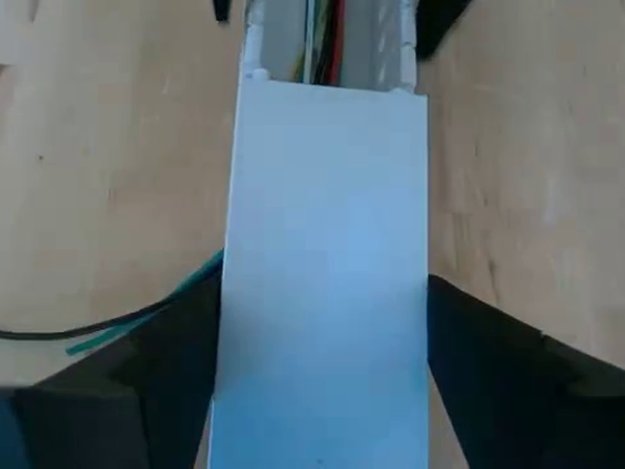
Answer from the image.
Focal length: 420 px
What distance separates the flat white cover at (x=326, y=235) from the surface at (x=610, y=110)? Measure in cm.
15.4
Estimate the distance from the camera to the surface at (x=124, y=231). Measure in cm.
13.8
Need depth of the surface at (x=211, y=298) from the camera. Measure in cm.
9.4
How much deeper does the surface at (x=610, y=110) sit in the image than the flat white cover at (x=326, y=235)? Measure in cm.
8.1
